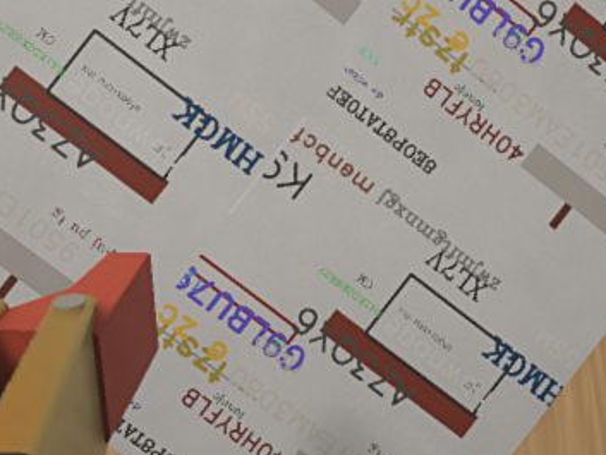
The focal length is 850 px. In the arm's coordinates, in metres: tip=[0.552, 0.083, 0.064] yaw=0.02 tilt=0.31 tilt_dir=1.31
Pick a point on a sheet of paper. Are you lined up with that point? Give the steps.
Sheet of paper: pixel (354, 71)
Going straight down, the gripper lands at: (370, 255)
Error right in the image ≈ -0.005 m
Error up in the image ≈ 0.049 m
Image right, in the arm's axes = (cos(yaw), sin(yaw)) = (cos(0.02), sin(0.02)) = (1.000, 0.020)
Image up, in the arm's axes = (-sin(yaw), cos(yaw)) = (-0.020, 1.000)
Move = error right × image right + error up × image up = -0.005 × (1.000, 0.020) + 0.049 × (-0.020, 1.000) = (-0.006, 0.049) m
Target = tip + move = (0.552, 0.083) + (-0.006, 0.049) = (0.546, 0.132) m
Distance to move = √((-0.006)² + 0.049²) = 0.049 m
Lined up (within 0.02 m)? 0.049 ≥ 0.02, so no
